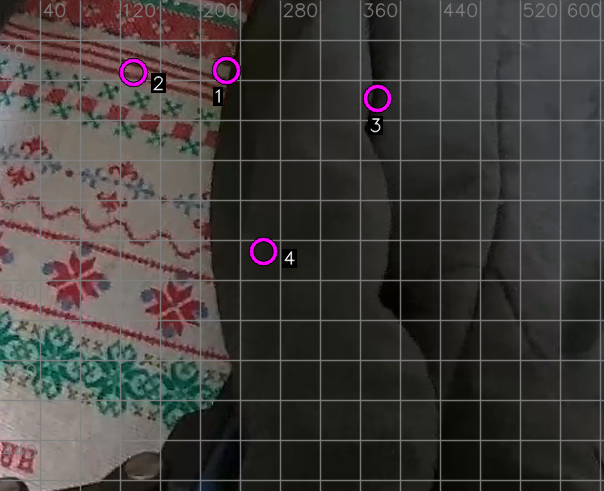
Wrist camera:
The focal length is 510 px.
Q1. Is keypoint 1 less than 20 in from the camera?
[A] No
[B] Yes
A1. [B]

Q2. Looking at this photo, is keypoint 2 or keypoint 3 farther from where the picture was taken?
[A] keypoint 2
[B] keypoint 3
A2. [A]

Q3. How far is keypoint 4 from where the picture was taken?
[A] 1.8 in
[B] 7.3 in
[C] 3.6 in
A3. [C]

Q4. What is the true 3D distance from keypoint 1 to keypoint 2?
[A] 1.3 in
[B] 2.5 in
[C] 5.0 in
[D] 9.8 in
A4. [A]

